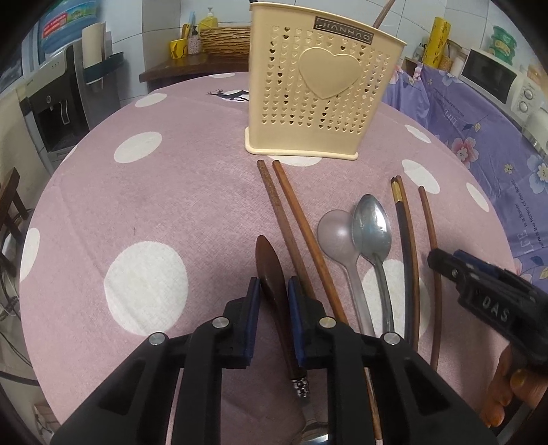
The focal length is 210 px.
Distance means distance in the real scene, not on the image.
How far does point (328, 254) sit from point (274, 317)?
0.058 metres

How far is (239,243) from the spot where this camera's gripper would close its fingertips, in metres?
0.039

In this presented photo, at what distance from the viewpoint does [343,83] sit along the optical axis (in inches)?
5.80

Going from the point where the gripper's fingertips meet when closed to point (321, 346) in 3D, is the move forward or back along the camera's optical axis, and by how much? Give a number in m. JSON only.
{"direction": "back", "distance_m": 0.063}

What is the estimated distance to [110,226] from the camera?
14.0cm

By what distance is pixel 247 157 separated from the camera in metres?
0.206

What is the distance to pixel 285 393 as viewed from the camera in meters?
0.092

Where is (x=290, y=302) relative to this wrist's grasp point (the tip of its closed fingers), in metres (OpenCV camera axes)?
(0.008, 0.000, -0.033)

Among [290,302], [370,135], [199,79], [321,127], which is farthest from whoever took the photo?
[199,79]

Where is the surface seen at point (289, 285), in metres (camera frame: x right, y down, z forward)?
(0.008, 0.031, 0.112)

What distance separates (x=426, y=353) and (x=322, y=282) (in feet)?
0.345

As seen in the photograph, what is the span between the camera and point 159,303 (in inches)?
4.49

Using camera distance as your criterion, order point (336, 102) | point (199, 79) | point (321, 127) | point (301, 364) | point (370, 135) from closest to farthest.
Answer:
1. point (301, 364)
2. point (336, 102)
3. point (321, 127)
4. point (370, 135)
5. point (199, 79)

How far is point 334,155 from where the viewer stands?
220 millimetres

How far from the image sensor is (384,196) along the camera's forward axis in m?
0.197

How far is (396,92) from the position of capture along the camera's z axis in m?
0.560

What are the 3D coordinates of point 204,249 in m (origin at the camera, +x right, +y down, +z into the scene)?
(-0.049, 0.013, 0.141)

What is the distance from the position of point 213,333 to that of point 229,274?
65mm

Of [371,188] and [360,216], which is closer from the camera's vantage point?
[360,216]

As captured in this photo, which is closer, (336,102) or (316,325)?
(316,325)

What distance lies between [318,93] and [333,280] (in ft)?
0.518

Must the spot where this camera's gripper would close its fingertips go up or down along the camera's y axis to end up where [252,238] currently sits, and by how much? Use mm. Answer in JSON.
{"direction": "up", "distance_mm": 28}

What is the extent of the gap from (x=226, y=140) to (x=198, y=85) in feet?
0.887

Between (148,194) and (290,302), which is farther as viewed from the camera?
(148,194)

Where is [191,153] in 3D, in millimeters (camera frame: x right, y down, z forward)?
(-89, -83, 204)

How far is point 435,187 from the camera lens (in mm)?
231

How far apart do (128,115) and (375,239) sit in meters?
0.417
